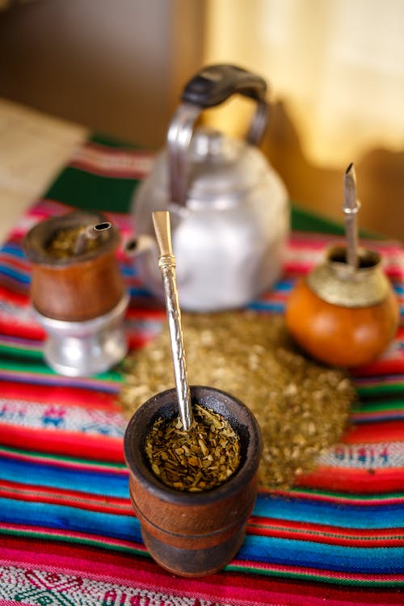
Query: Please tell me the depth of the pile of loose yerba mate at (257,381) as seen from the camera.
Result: 74.5 centimeters
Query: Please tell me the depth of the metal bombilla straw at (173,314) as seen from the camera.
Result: 59.2 centimeters
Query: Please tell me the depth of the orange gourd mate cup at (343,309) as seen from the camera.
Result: 73.3 centimeters
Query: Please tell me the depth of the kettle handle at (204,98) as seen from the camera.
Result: 73.6 centimeters
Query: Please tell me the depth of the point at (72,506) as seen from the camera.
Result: 66.4 centimeters
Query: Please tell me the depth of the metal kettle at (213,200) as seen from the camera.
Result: 78.9 centimeters
